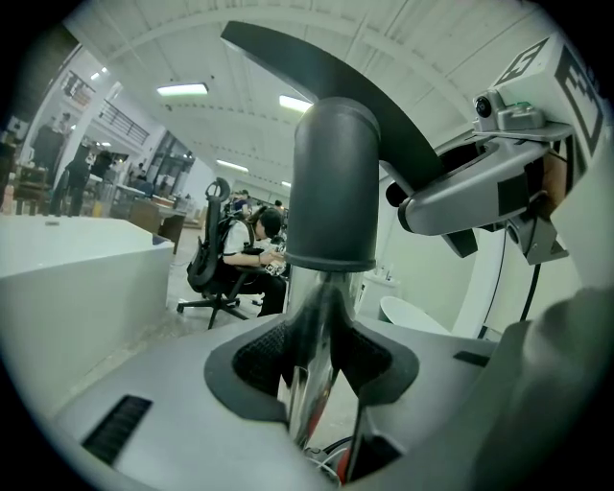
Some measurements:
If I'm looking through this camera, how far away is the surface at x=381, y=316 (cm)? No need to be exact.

91cm

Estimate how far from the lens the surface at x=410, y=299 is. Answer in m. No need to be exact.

1.58m

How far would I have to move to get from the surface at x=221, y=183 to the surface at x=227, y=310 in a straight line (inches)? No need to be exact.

41in

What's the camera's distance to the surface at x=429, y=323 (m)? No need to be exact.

0.94m

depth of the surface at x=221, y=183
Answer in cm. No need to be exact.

93cm

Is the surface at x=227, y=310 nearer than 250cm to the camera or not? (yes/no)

yes

